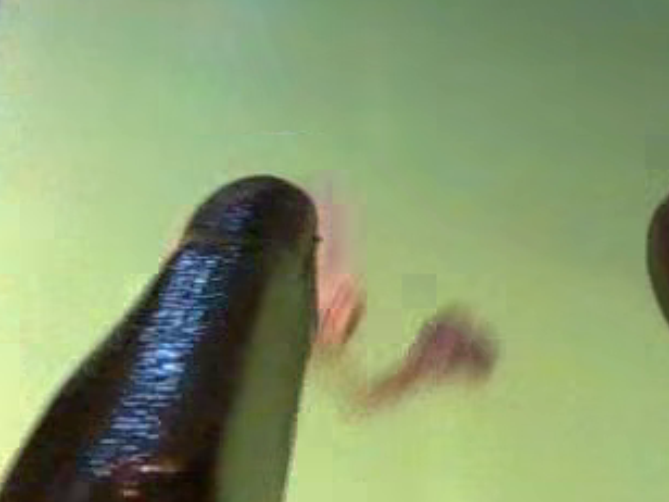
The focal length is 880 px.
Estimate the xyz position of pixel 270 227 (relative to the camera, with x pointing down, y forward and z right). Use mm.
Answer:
(-3, 89, -6)

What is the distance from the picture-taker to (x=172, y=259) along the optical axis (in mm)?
83

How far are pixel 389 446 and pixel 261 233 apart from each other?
176mm

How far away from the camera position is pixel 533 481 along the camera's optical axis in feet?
0.815

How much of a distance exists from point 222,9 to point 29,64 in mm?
98

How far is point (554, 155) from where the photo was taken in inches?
14.85

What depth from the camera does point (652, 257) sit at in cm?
10.2

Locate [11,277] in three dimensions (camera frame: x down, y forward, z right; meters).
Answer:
(0.007, 0.282, -0.097)

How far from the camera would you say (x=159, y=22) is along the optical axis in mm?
403

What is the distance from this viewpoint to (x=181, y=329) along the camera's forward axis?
0.234 feet

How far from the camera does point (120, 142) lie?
1.104 feet

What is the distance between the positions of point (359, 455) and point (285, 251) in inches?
6.77

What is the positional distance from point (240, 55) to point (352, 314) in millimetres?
159

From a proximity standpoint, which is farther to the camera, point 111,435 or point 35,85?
point 35,85

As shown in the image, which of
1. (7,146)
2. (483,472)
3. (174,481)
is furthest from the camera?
(7,146)

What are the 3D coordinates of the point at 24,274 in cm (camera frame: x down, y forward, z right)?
(0.6, 28.3, -9.4)

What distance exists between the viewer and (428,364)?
0.905ft

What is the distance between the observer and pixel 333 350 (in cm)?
27.6

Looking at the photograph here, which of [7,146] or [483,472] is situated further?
[7,146]

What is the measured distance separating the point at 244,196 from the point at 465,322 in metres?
0.205

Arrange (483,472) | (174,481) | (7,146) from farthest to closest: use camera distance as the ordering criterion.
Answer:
(7,146), (483,472), (174,481)
